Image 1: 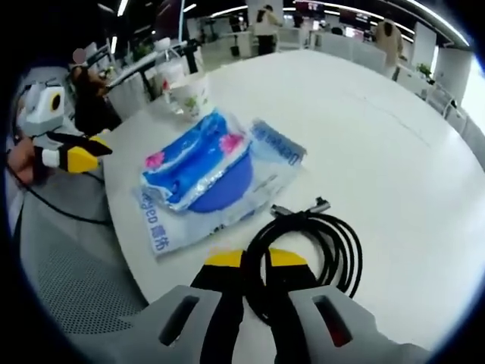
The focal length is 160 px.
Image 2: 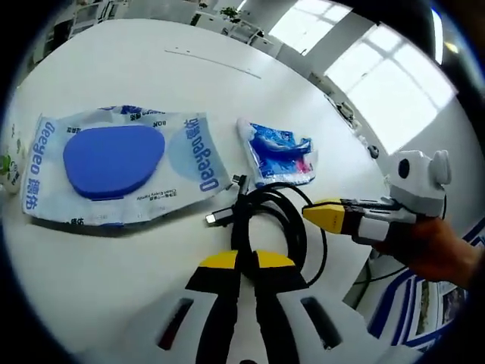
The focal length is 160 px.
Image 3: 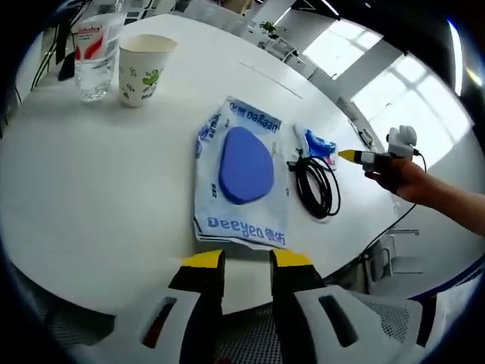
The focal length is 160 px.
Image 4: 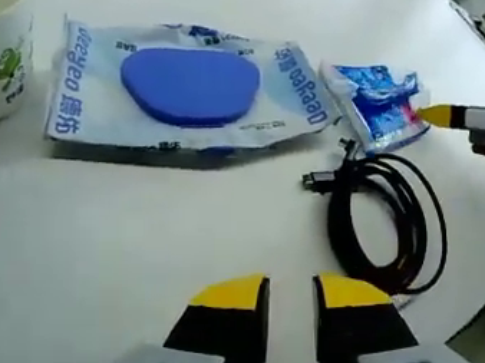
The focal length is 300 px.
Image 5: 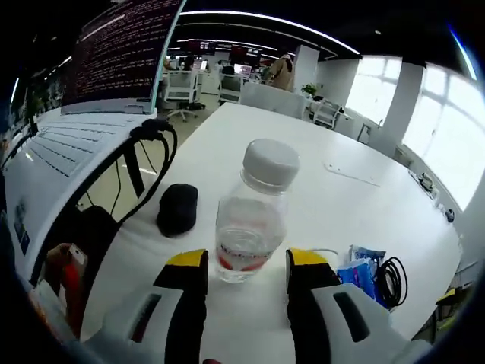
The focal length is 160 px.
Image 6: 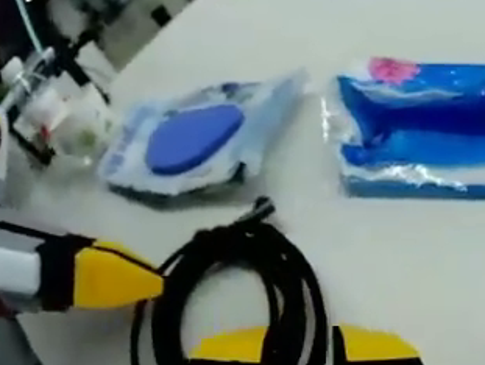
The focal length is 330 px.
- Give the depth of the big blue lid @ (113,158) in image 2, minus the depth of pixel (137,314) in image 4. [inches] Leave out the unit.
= -1.7
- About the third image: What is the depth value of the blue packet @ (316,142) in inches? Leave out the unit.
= 12.4
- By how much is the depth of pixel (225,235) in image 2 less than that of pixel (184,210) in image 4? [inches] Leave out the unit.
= 1.6
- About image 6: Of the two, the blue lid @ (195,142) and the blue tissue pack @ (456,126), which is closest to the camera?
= blue tissue pack
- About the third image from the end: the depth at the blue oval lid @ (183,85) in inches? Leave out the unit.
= 8.0
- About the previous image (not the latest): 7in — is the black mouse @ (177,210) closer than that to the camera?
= No
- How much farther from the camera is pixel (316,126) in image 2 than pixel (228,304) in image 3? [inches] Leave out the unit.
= 12.8
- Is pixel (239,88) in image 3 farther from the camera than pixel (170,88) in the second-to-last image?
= No
